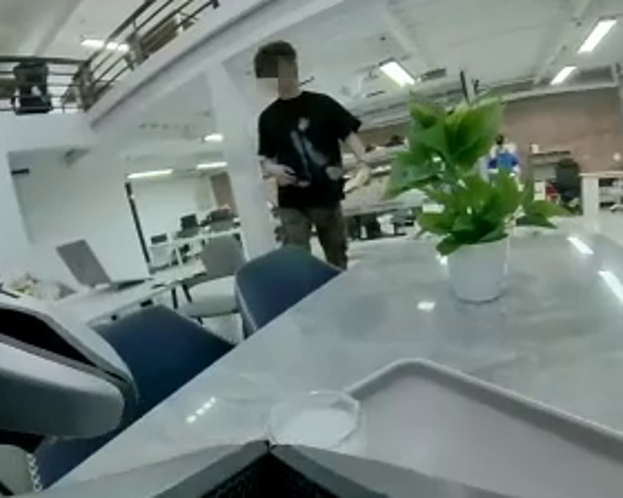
Q1. The spot at pixel (434, 439) and the spot at pixel (290, 10): which one is nearer to the camera?
[A] the spot at pixel (290, 10) [B] the spot at pixel (434, 439)
A1. [B]

Q2. The spot at pixel (339, 274) and the spot at pixel (234, 372): which one is nearer to the camera?
[A] the spot at pixel (339, 274) [B] the spot at pixel (234, 372)
A2. [B]

Q3. The spot at pixel (252, 138) and the spot at pixel (259, 325): which one is nearer to the camera?
[A] the spot at pixel (259, 325) [B] the spot at pixel (252, 138)
A3. [A]

Q4. Compute the depth of the spot at pixel (63, 7) in camera coordinates.
[A] 273 inches [B] 159 inches [C] 802 inches [D] 468 inches
A4. [B]

